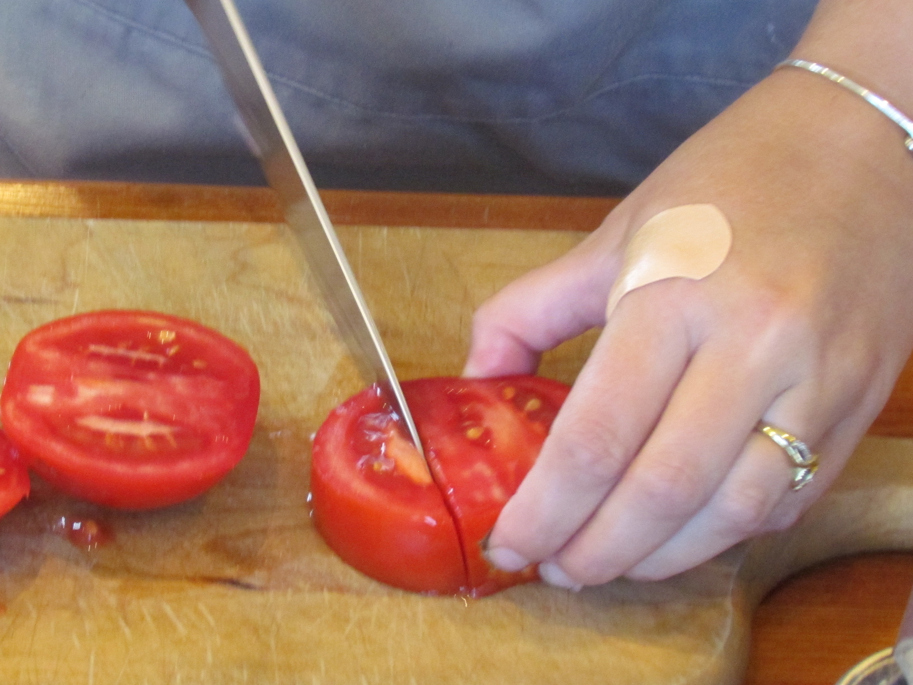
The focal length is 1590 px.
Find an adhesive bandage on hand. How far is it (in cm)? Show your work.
Position in the image: (673, 249)
Edges: (608, 290), (726, 218)
Span in pixels = sqrt((726 - 608)^2 + (290 - 218)^2) = 138 px
Actual span ≈ 3.6 cm
Distance = focal length * actual span / span in pixels = 1590 * 3.6 / 138 = 41.5 cm
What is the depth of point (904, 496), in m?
0.464
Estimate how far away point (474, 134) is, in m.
0.541
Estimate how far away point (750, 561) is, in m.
0.455
